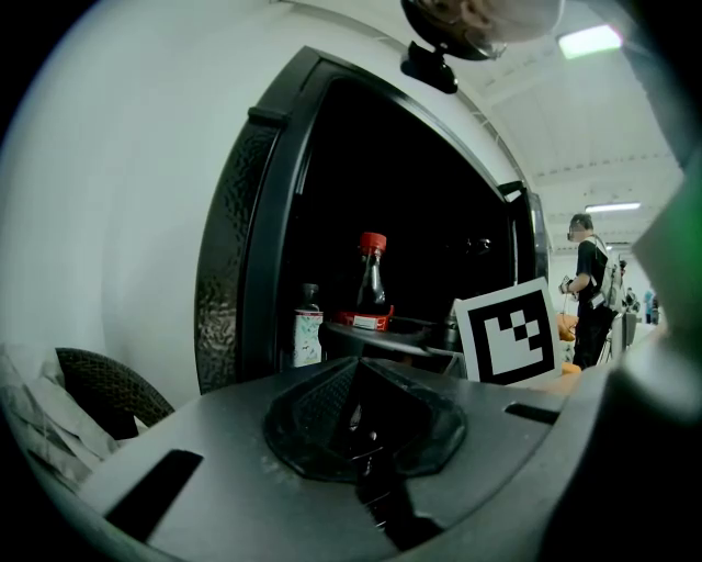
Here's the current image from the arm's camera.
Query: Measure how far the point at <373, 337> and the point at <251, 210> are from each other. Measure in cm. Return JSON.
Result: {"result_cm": 10.9}
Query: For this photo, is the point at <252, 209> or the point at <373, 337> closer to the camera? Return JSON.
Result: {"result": "point at <252, 209>"}
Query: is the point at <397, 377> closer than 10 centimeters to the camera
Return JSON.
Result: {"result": true}
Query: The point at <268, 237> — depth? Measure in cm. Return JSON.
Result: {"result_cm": 6.5}
